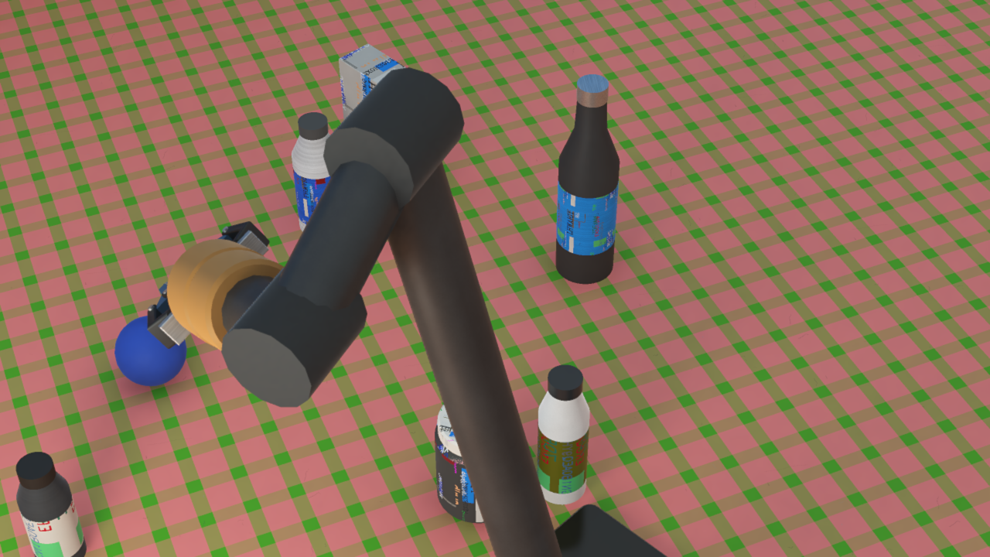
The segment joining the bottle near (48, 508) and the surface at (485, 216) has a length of 59 centimeters.
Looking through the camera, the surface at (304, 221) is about 167 centimeters away.
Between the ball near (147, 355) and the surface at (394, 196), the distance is 63 centimeters.
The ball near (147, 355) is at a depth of 148 centimeters.
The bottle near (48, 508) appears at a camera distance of 131 centimeters.
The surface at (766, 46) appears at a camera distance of 194 centimeters.
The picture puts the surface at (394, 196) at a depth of 92 centimeters.
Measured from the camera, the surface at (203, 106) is 185 centimeters away.
